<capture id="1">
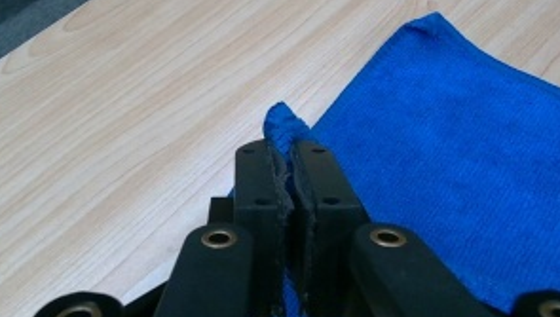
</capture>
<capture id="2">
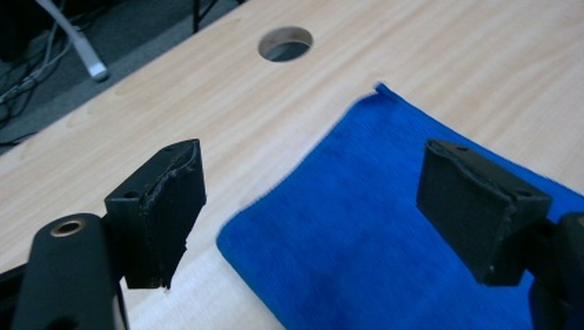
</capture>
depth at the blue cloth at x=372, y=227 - 17.1 cm.
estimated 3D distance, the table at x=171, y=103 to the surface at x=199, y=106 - 2.6 cm.
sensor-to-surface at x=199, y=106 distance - 24.4 cm.
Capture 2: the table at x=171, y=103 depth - 25.0 cm.
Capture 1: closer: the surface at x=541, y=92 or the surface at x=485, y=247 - The surface at x=485, y=247.
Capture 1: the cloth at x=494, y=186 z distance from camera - 18.5 cm.
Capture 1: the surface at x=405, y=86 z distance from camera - 21.9 cm.
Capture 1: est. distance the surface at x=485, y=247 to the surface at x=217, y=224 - 13.4 cm.
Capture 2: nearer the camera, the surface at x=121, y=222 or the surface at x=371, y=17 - The surface at x=121, y=222.
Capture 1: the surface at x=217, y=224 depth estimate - 8.0 cm.
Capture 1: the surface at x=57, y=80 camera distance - 24.5 cm.
